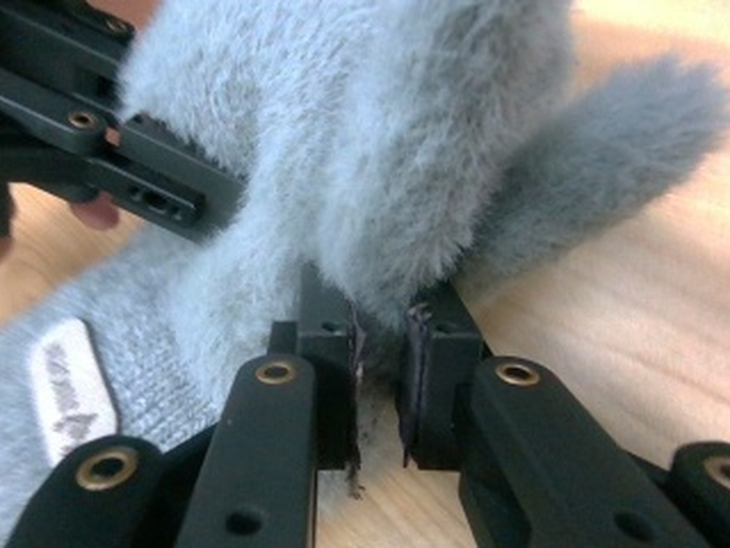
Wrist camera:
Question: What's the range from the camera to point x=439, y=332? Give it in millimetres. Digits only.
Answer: 79

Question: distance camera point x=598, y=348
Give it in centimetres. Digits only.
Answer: 14.4

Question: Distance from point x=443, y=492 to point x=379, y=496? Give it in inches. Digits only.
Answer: 0.7

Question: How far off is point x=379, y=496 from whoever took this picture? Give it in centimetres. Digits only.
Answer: 14.0

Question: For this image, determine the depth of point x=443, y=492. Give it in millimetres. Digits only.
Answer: 137

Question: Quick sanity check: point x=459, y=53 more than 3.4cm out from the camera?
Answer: yes

